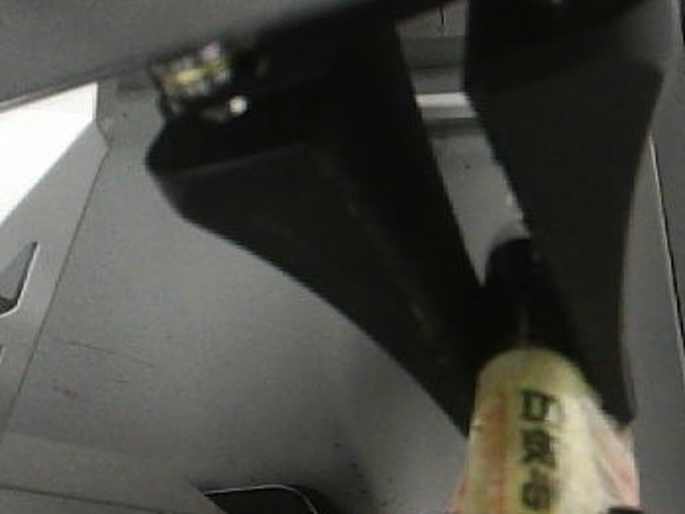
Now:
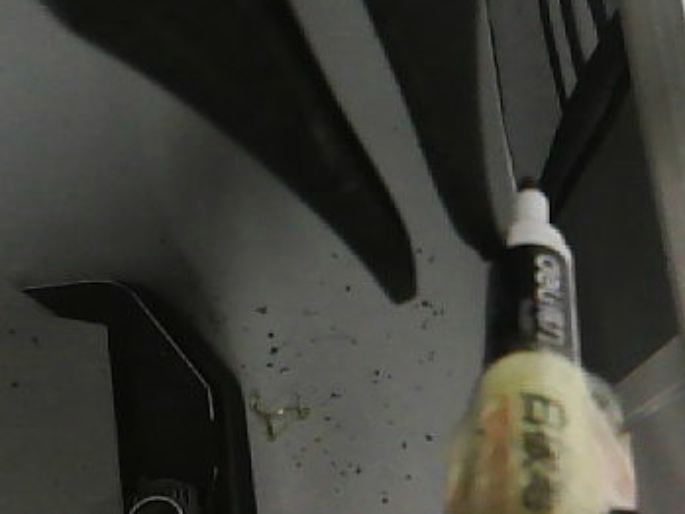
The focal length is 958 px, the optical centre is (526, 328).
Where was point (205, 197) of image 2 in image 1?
[379, 402]
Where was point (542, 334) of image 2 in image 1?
moved
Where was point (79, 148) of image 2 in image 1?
[269, 354]
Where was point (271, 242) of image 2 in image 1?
[439, 448]
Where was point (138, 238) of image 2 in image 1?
[314, 441]
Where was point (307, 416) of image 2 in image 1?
out of view
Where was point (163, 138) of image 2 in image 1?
[345, 346]
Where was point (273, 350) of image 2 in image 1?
out of view
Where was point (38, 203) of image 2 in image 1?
[227, 406]
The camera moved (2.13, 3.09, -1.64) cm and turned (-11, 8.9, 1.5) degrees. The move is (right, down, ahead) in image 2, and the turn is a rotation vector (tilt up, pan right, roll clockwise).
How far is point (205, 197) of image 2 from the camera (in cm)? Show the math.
Match in image 1: (379, 402)
Lens distortion: small
Corrected for the turn = (379, 402) rotated by (11, -8.9, -1.5) degrees = (220, 222)
Disparity in y = 222 - 197 = 25 px
Pixels from centre = 222 - 328 = -106 px
Depth = (focal length * move down - pixels from centre * move ahead) / disparity = (958 * 3.09 - (-106) * (-1.64)) / 25 = (2960.22 - 173.84) / 25 = 2786.38 / 25 = 111.5 cm
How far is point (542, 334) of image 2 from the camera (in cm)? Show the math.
Match in image 1: it moved, so can't triangulate
Estimated depth ≈ 13.9 cm
